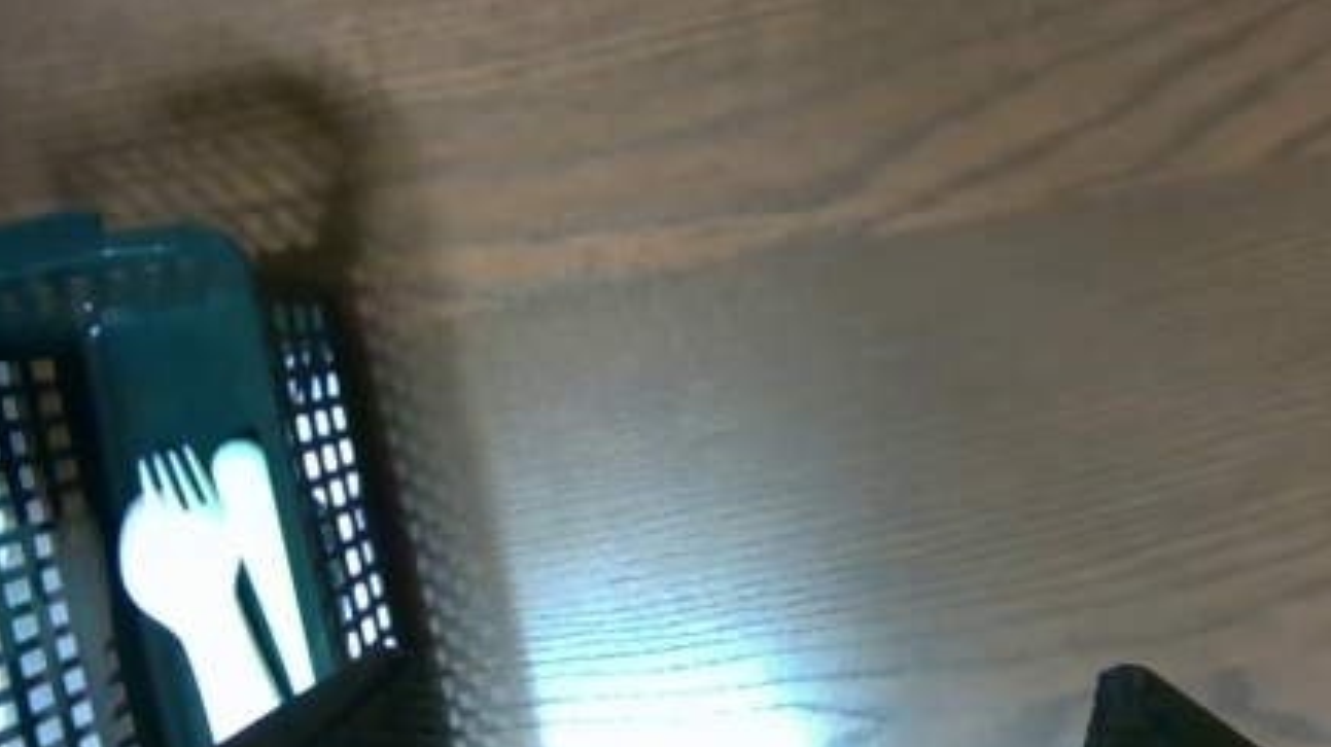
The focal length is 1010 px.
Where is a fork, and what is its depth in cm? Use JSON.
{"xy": [177, 544], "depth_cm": 37.3}
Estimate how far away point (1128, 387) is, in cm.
36.2
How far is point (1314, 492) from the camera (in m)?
0.361
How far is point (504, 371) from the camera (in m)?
0.374
